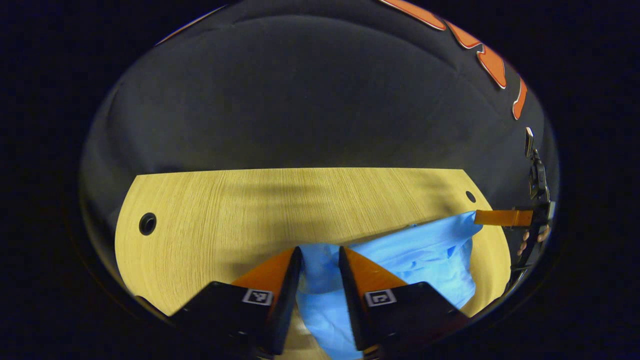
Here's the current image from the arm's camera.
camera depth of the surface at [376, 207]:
11.4 inches.
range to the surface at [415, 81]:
6.4 inches.
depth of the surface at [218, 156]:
10.0 inches.
